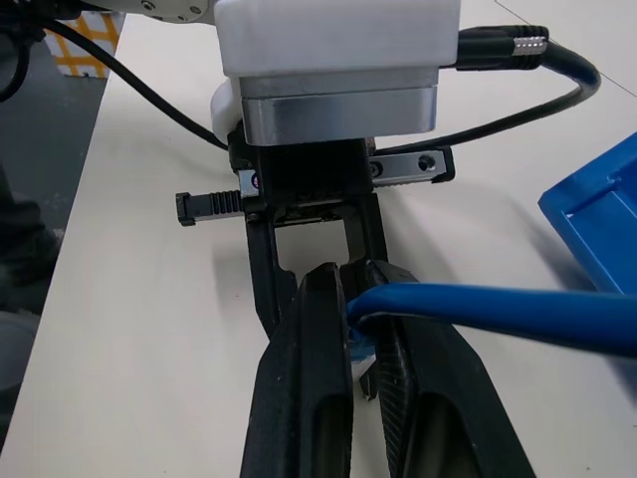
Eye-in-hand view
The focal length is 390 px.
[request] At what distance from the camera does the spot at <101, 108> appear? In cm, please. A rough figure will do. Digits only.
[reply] 27
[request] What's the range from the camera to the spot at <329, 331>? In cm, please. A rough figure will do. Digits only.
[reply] 7
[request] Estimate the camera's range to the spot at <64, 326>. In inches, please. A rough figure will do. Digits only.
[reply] 7
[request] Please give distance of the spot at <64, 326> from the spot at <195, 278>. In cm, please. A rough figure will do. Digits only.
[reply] 6
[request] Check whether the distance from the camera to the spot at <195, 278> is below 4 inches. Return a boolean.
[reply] False
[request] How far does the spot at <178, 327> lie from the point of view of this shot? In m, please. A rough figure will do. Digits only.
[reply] 0.17
